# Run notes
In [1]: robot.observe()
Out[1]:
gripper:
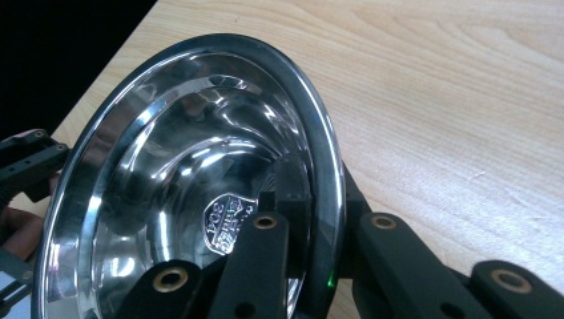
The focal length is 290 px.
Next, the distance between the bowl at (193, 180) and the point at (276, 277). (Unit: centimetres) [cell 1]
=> 13.8
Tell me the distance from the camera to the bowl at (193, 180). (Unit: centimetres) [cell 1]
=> 18.2
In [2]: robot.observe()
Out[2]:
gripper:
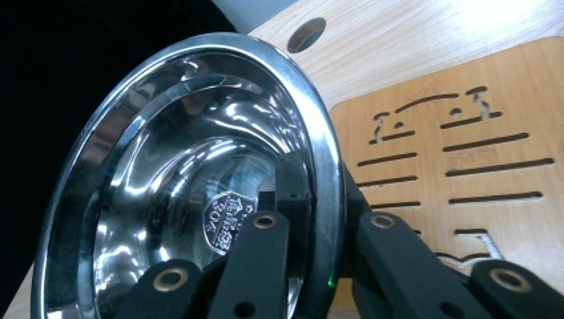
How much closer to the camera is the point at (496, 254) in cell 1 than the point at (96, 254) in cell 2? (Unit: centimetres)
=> 5.7
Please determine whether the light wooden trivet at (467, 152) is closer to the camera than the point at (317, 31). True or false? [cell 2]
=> true
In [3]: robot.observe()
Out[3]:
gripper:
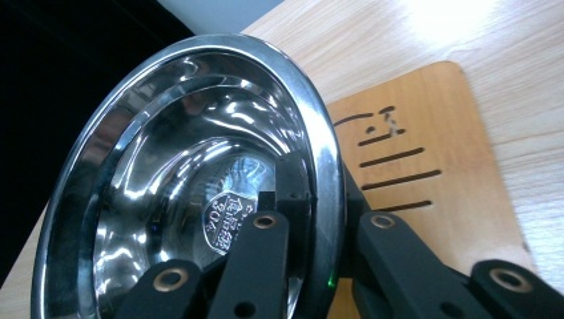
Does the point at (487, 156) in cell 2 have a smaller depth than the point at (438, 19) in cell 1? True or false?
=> true
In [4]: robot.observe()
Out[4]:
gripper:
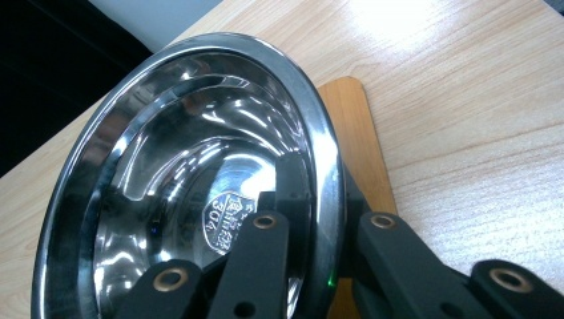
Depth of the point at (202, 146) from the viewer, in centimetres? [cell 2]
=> 18.6
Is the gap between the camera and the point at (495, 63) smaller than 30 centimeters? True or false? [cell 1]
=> true
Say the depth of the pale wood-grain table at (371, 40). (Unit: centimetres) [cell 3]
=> 22.2
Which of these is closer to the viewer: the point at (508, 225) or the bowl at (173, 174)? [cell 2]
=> point at (508, 225)
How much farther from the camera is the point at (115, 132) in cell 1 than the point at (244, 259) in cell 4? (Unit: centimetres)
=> 11.3
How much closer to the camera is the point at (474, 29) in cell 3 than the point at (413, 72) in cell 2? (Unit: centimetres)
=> 2.6
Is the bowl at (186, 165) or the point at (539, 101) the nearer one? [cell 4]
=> point at (539, 101)
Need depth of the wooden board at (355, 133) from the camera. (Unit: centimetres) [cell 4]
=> 14.2
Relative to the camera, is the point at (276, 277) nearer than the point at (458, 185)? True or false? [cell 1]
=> true
